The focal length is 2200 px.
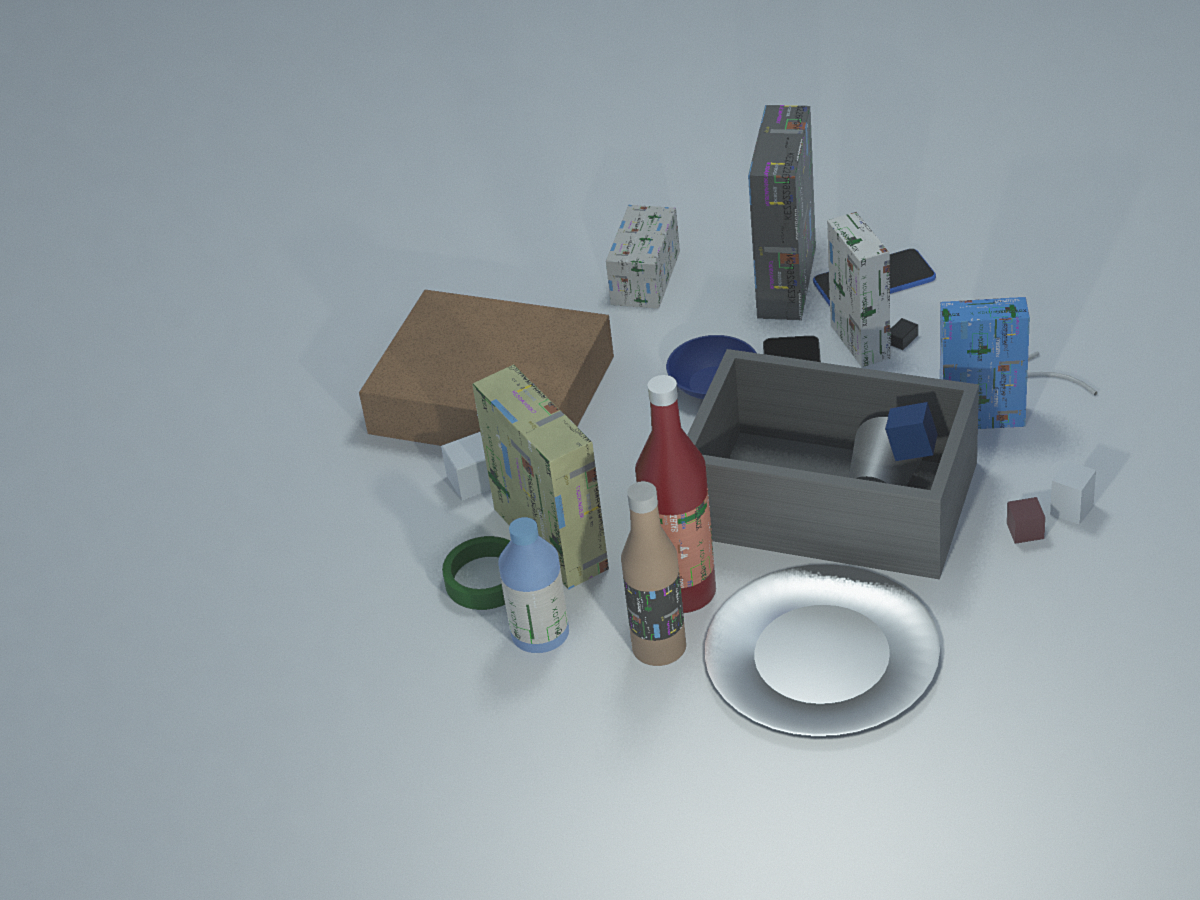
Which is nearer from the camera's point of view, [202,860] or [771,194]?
[202,860]

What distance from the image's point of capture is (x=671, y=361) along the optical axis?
107.82 inches

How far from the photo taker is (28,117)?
11.088ft

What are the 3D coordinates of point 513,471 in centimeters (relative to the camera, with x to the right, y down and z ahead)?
(-9.8, 2.4, 248.5)

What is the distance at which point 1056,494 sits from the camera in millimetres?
2487

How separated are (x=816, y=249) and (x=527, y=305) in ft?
1.365

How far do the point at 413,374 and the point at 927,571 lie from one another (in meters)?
0.685

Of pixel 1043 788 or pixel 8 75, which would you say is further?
pixel 8 75

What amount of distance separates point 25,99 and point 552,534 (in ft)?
4.683

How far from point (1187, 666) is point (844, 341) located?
65.9 cm

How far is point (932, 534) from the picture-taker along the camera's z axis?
94.86 inches

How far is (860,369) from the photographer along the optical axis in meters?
2.550

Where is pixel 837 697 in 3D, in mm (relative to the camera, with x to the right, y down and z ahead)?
(252, 262, 2330)

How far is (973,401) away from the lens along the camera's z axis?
249.1 cm

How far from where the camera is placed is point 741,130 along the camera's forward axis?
3164mm

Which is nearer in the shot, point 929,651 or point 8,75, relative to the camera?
point 929,651

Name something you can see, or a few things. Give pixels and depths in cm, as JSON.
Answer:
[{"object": "block", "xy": [911, 431], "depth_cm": 245.5}, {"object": "bottle", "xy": [679, 493], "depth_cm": 233.2}]

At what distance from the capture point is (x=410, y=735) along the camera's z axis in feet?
7.721
